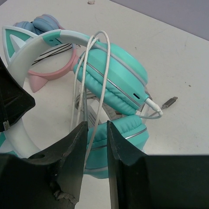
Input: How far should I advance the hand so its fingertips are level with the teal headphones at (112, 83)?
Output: 4.4 centimetres more.
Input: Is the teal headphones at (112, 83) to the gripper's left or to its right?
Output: Hmm, right.
